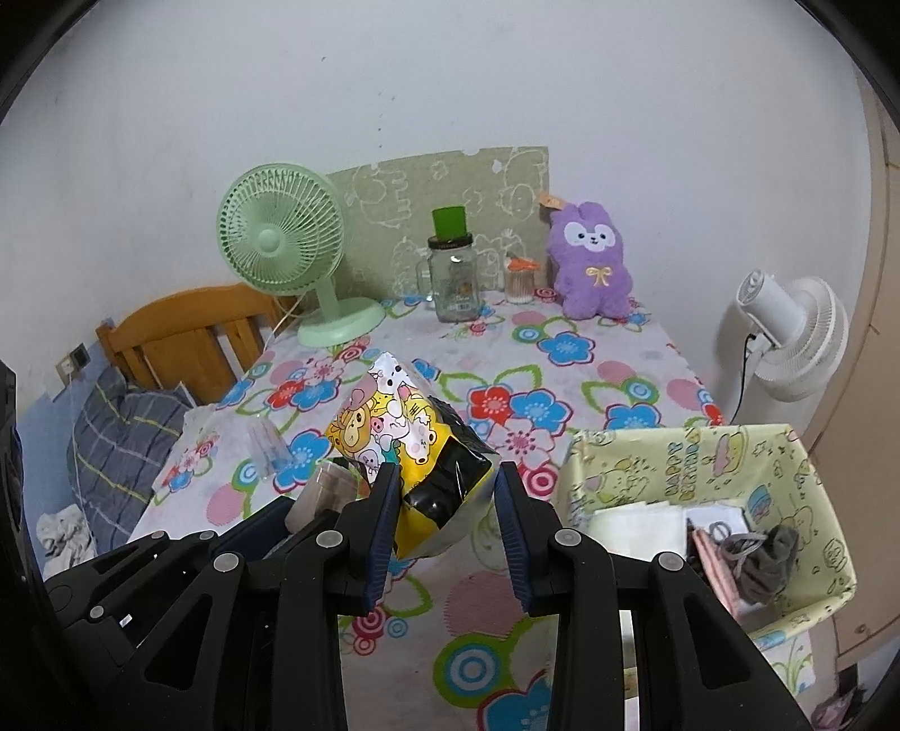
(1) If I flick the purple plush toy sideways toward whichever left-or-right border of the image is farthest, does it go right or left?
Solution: left
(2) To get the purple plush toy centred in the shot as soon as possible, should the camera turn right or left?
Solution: right
